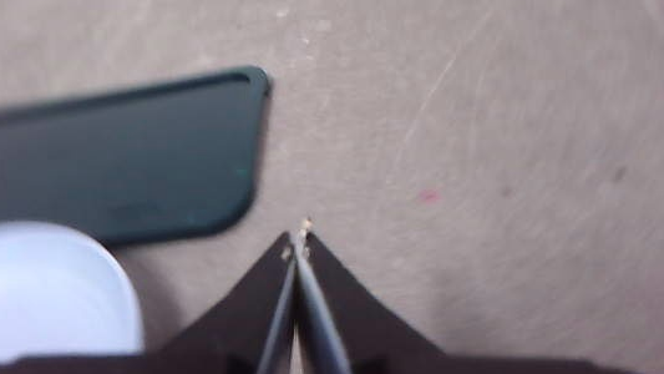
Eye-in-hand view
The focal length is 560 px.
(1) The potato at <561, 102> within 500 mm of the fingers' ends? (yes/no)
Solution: No potato in view, so I can't say.
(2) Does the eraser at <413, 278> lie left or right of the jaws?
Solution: This photo doesn't show any eraser.
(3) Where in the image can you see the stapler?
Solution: The camera can't see the stapler from here.
